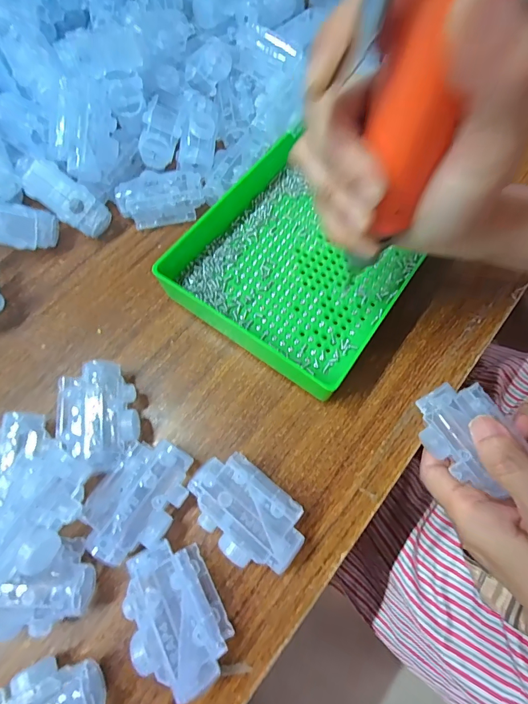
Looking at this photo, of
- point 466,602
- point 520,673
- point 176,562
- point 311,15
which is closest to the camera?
point 176,562

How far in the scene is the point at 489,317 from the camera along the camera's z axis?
0.276m

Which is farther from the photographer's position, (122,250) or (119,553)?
(122,250)

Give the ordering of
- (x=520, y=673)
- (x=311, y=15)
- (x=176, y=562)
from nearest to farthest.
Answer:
(x=176, y=562), (x=520, y=673), (x=311, y=15)

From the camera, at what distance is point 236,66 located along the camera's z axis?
34.2 centimetres

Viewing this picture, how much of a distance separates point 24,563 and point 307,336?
201mm

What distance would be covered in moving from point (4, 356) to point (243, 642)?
24.8 cm

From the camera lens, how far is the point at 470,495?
20.7cm

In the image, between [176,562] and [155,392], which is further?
[155,392]

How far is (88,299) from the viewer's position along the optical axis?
11.48 inches

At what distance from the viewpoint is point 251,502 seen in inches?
8.25

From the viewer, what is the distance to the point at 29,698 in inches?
6.95

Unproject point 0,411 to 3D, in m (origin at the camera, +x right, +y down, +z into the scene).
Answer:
(-0.181, 0.041, 0.256)

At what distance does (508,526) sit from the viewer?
0.187 meters

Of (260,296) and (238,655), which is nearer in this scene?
(238,655)

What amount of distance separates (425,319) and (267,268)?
0.126 m

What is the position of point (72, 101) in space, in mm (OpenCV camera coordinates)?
(-141, -184, 274)

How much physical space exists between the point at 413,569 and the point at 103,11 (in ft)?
1.860

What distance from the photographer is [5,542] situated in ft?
0.578

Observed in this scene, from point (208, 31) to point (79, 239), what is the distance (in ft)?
0.814

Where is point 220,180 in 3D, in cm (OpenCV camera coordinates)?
(-3.5, -13.8, 30.0)

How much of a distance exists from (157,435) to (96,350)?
0.261 feet

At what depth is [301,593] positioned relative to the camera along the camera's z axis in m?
0.213
